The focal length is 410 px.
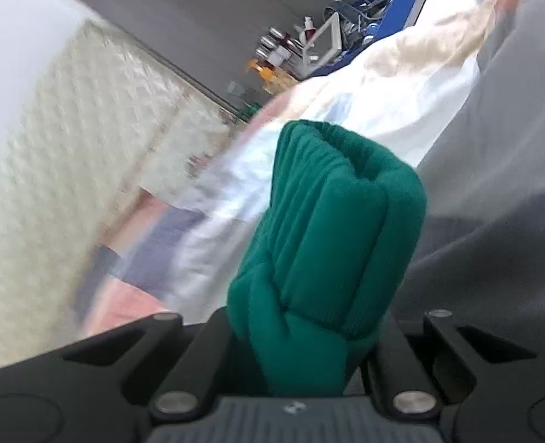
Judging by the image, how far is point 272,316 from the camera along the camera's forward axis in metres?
0.077

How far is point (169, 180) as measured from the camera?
3.295ft

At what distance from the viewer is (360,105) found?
1.237ft

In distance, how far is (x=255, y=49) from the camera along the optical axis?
1.139 metres

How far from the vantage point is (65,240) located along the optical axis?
2.965 ft

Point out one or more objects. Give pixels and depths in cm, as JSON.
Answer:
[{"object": "ribbed green sleeve cuff", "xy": [339, 222], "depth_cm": 6.9}, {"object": "cluttered shelf", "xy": [322, 41], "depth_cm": 95.3}]

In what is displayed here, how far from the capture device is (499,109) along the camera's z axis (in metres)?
0.188

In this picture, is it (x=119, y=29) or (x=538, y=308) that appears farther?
(x=119, y=29)

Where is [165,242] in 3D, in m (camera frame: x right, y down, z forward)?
(-0.178, 0.036, 0.657)

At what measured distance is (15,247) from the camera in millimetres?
856

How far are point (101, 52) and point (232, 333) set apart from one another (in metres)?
1.095

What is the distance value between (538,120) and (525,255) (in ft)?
0.231

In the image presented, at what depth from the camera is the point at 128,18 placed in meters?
0.997

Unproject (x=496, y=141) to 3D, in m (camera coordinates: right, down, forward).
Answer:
(0.116, -0.040, 0.183)

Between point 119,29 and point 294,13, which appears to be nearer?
point 119,29

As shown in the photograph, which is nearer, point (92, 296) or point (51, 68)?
point (92, 296)

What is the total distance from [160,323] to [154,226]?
0.648 metres

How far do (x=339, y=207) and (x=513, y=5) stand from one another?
0.800 ft
